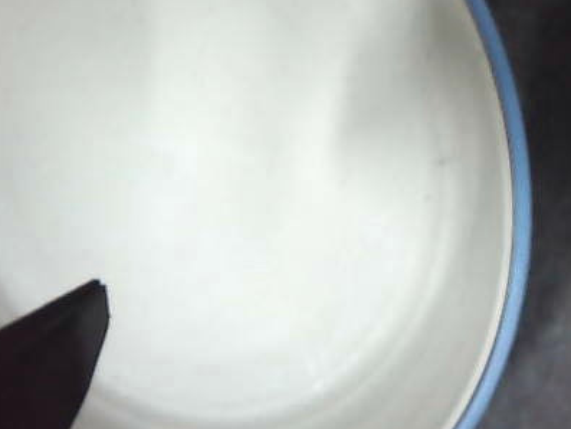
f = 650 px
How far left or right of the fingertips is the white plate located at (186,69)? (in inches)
left by 1.8
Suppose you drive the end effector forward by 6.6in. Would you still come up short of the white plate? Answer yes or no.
No.
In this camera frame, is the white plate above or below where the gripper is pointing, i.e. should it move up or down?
up
